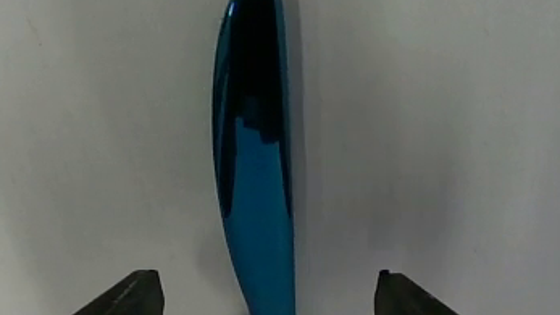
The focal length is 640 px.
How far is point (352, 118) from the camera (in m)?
0.14
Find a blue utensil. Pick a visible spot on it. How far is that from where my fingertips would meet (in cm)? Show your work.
Where the fingertips would meet: at (264, 285), depth ~ 14.9 cm
Blue utensil: at (249, 81), depth ~ 12.7 cm
Ahead = object depth - fingertip depth = 12.7 - 14.9 = -2.2 cm
Right of the fingertips ~ -0.3 cm
Down from the fingertips ~ -4.4 cm
Total distance = sqrt(ahead**2 + right**2 + down**2) = sqrt((-2.2)**2 + (-0.3)**2 + (-4.4)**2) = 4.9 cm
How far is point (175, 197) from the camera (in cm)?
15.7
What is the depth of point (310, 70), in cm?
13.3
